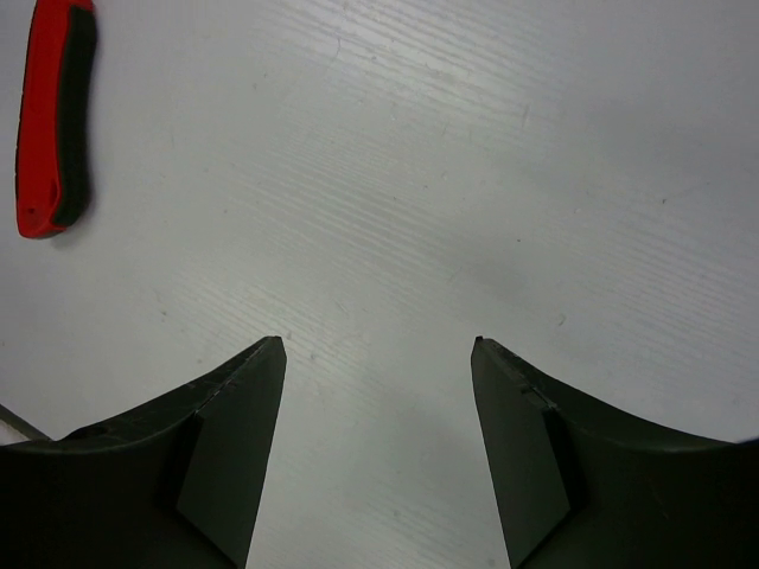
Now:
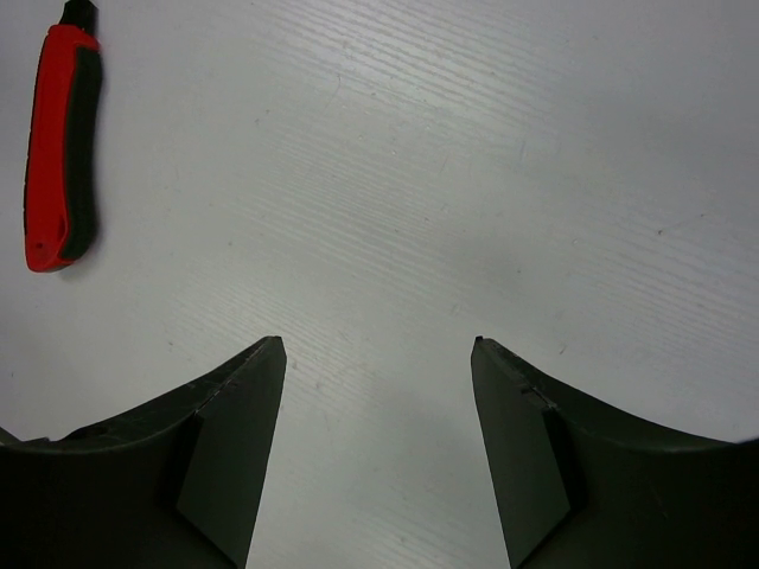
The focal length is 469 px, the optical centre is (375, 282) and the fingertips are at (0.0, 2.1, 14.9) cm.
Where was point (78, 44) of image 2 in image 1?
[73, 4]
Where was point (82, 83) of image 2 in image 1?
[75, 45]
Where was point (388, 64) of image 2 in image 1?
[389, 27]
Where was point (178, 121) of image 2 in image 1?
[173, 85]
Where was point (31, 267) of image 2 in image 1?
[22, 232]
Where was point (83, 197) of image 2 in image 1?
[76, 162]
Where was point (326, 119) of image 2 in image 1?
[325, 83]
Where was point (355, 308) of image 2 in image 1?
[351, 278]
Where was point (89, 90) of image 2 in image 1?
[83, 52]
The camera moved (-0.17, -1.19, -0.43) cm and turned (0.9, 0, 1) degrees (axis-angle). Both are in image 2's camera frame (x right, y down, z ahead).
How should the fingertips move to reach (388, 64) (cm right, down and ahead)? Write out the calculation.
Same point in image 1: (389, 27)
Lens distortion: small
Without the rotation = (389, 27) rotated by (-0.9, 0, -1) degrees = (385, 36)
Disparity in y = 36 - 64 = -28 px
Pixels from centre = 36 - 282 = -246 px
Depth = (focal length * move down - pixels from centre * move ahead) / disparity = (469 * (-1.19) - (-246) * (-0.43)) / (-28) = (-558.11 - 105.78) / (-28) = -663.89 / (-28) = 23.7 cm
Right of the camera = (x - centre x) * depth / focal length = (388 - 375) * 23.7 / 469 = 0.7 cm
Down from the camera = (y - centre y) * depth / focal length = (64 - 282) * 23.7 / 469 = -11.0 cm
Offset = (right, down, depth) - fingertips = (0.7, -11.0, 23.7) - (0.0, 2.1, 14.9) = (0.7, -13.1, 8.8) cm
Between the fingers? no
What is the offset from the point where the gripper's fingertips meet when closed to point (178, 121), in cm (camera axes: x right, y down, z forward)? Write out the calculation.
Same point in image 1: (173, 85)
Lens distortion: small
Without the rotation = (173, 85) rotated by (-0.9, 0, -1) degrees = (171, 97)
Disparity in y = 97 - 121 = -24 px
Pixels from centre = 97 - 282 = -185 px
Depth = (focal length * move down - pixels from centre * move ahead) / disparity = (469 * (-1.19) - (-185) * (-0.43)) / (-24) = (-558.11 - 79.55) / (-24) = -637.66 / (-24) = 26.6 cm
Right of the camera = (x - centre x) * depth / focal length = (178 - 375) * 26.6 / 469 = -11.2 cm
Down from the camera = (y - centre y) * depth / focal length = (121 - 282) * 26.6 / 469 = -9.1 cm
Offset = (right, down, depth) - fingertips = (-11.2, -9.1, 26.6) - (0.0, 2.1, 14.9) = (-11.2, -11.2, 11.7) cm
Between the fingers? no
